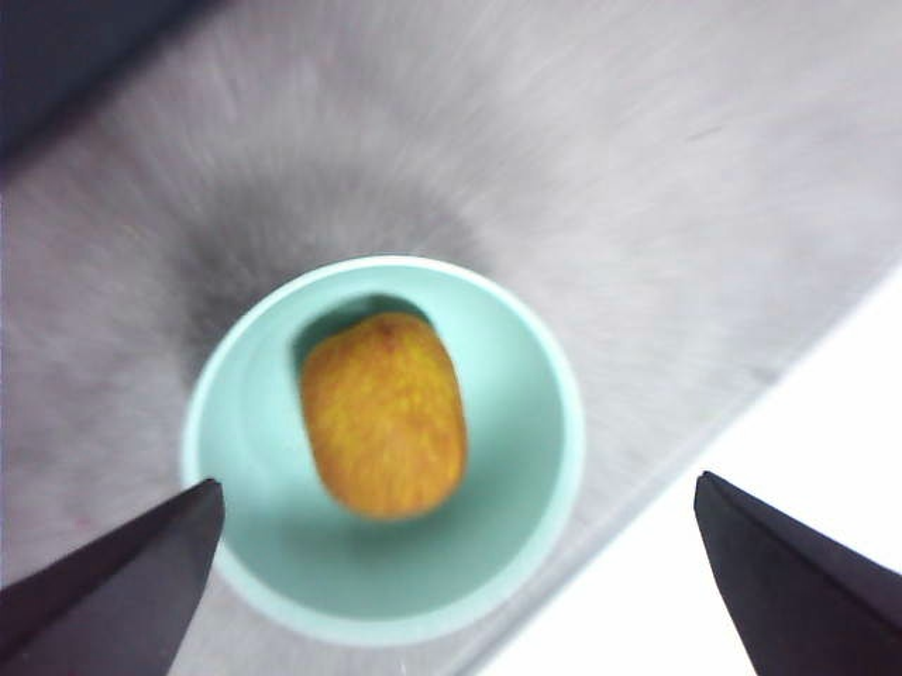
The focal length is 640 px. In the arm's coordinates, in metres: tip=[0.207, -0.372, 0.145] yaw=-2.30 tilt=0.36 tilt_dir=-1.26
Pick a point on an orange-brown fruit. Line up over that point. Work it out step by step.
Orange-brown fruit: pixel (384, 416)
Spot straight below the gripper: (415, 418)
Gap right in the image ≈ -0.010 m
Gap up in the image ≈ 0.002 m
Image right, in the arm's axes = (cos(yaw), sin(yaw)) = (cos(-2.30), sin(-2.30)) = (-0.666, -0.746)
Image up, in the arm's axes = (-sin(yaw), cos(yaw)) = (0.746, -0.666)
Move = gap right * image right + gap up * image up = -0.010 * (-0.666, -0.746) + 0.002 * (0.746, -0.666) = (0.008, 0.006) m
Goal = tip + move = (0.207, -0.372) + (0.008, 0.006) = (0.215, -0.366) m
Distance to move = sqrt(0.008^2 + 0.006^2) = 0.010 m
Already lined up (within 0.02 m)? 0.010 < 0.02, so yes
